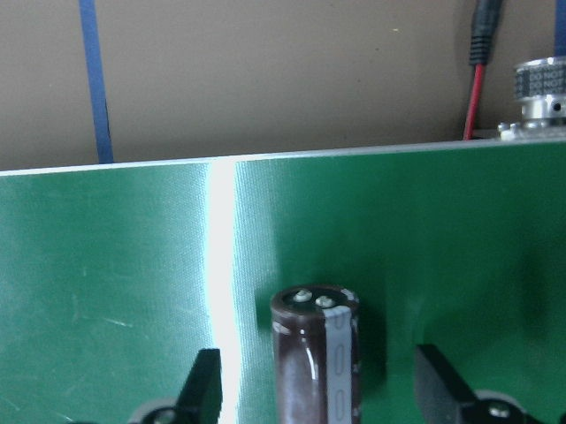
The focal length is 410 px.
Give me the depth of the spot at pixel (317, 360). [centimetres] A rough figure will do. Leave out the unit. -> 13
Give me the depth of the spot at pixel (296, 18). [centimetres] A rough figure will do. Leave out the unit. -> 20
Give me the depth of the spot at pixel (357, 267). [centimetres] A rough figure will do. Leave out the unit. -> 15
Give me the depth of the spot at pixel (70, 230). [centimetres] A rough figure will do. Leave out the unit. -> 18
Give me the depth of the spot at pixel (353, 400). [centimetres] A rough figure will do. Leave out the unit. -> 14
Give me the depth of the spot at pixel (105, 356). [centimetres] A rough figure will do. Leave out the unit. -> 19
